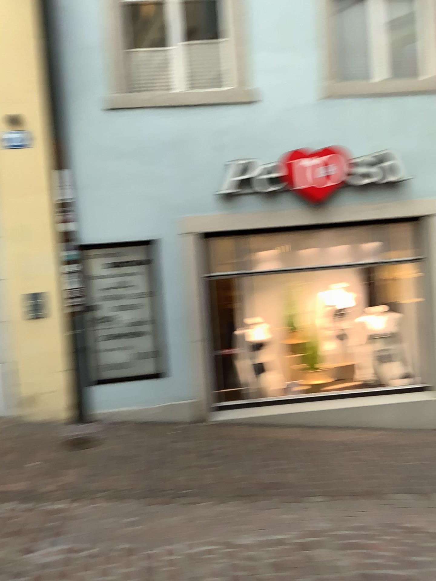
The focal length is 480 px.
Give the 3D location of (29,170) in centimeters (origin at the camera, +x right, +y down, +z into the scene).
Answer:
(-171, -104, 441)

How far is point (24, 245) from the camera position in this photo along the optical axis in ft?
14.6

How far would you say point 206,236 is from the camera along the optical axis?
471 centimetres

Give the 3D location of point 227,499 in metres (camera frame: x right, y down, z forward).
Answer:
(0.07, 1.41, 3.18)

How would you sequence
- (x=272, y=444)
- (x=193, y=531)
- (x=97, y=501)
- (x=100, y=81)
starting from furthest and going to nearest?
(x=100, y=81), (x=272, y=444), (x=97, y=501), (x=193, y=531)

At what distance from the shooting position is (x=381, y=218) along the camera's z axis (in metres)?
4.69

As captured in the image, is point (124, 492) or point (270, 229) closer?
point (124, 492)

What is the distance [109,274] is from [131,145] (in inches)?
49.2

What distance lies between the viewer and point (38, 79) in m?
4.40

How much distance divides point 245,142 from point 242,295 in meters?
1.49

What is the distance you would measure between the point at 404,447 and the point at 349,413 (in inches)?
27.3

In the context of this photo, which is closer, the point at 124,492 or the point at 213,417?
the point at 124,492

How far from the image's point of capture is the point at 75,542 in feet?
8.49

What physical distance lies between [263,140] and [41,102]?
2.08 meters

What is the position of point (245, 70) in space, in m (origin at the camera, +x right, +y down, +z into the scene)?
(0.27, -2.05, 4.64)

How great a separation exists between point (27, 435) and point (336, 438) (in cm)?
269

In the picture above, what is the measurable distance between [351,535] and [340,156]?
10.7ft

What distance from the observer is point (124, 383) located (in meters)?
4.66

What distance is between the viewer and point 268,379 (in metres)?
4.91

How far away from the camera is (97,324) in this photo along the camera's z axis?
462cm

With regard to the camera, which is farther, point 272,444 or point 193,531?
point 272,444

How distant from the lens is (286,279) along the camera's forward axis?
16.1 ft

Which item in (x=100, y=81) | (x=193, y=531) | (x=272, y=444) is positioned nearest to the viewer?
(x=193, y=531)
